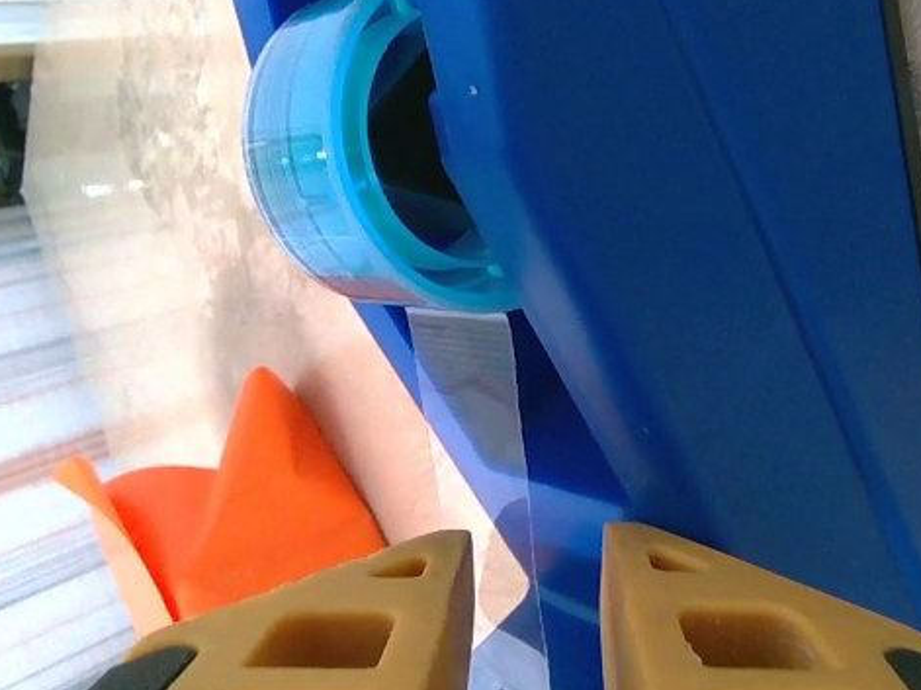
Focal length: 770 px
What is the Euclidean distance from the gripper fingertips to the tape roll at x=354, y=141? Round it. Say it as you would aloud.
five centimetres
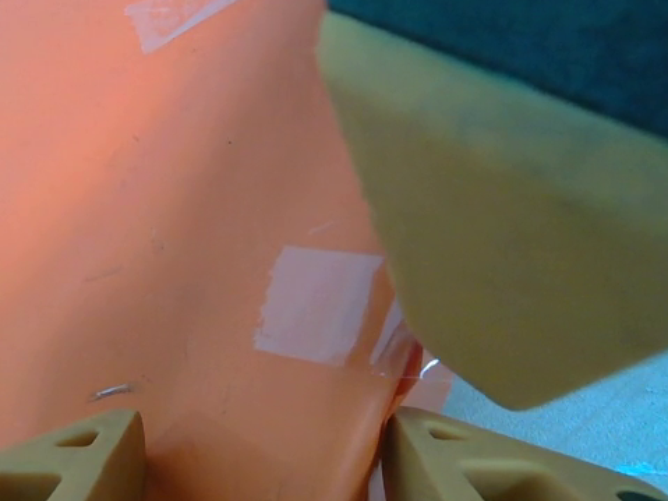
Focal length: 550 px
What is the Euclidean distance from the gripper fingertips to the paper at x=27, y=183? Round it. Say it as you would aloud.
eight centimetres
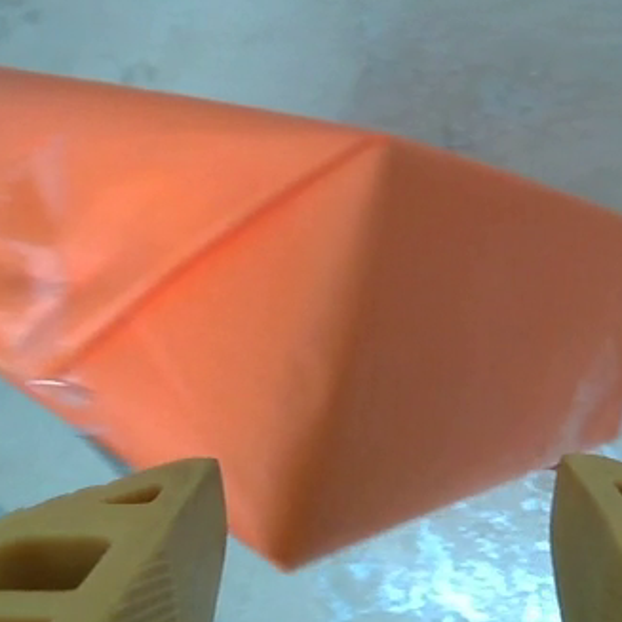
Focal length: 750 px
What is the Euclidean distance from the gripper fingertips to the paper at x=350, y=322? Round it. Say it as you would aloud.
three centimetres
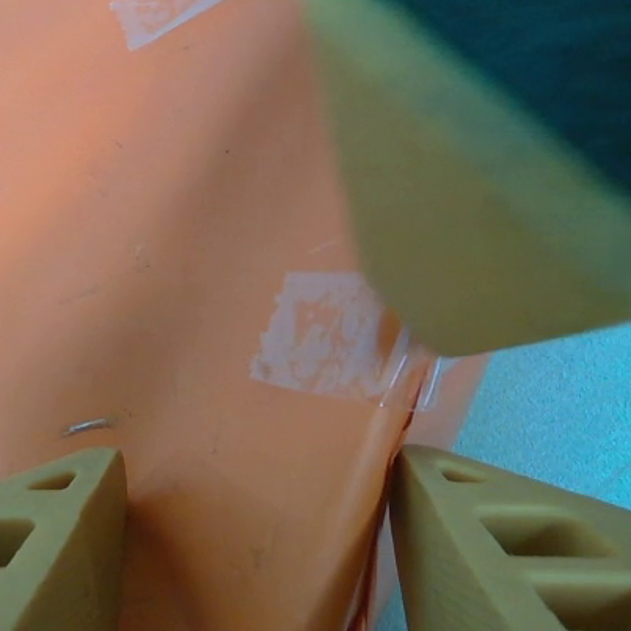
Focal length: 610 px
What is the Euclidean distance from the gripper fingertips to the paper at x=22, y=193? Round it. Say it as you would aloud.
seven centimetres
